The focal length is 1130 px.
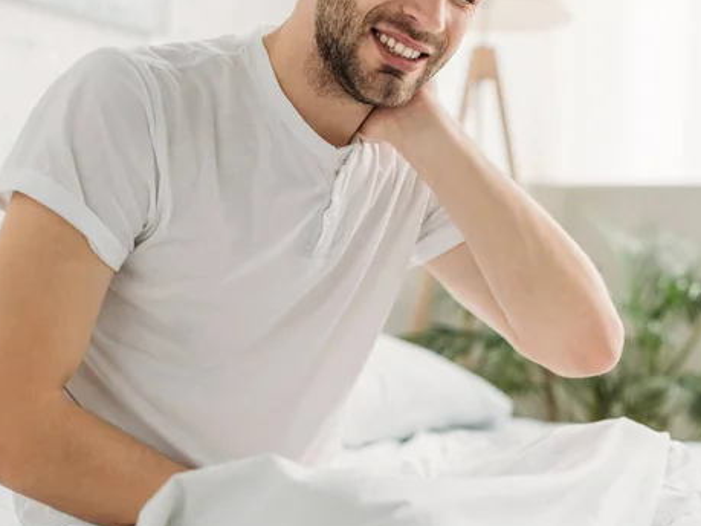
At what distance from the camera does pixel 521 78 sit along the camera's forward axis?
373 centimetres

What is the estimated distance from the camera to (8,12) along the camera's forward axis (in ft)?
6.61

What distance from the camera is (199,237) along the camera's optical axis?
1.18m

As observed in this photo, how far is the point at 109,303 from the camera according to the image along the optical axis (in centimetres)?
119

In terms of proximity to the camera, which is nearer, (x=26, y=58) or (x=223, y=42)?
(x=223, y=42)

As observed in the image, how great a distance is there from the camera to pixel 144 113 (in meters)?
1.16

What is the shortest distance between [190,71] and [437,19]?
287mm

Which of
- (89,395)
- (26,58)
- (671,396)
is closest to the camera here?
(89,395)

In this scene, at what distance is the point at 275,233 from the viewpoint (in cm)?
125

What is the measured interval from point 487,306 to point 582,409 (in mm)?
2152

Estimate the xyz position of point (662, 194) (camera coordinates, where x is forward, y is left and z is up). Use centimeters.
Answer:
(354, -97, 21)

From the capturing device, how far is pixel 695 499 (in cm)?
111

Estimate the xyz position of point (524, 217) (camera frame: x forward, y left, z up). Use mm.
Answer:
(1377, -212, 55)

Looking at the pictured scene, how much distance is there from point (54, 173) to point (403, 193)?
518 millimetres

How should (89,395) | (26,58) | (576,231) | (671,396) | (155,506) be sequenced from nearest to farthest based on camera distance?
(155,506) < (89,395) < (26,58) < (671,396) < (576,231)

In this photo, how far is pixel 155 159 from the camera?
1153 mm

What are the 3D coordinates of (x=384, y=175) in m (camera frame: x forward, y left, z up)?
(1.41, -0.04, 0.11)

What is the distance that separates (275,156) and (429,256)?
0.34m

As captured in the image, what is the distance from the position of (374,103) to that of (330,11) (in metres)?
0.12

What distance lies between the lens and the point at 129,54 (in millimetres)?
1211

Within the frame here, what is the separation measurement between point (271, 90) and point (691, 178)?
249 cm

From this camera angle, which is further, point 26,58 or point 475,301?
point 26,58

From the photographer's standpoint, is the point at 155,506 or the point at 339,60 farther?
the point at 339,60
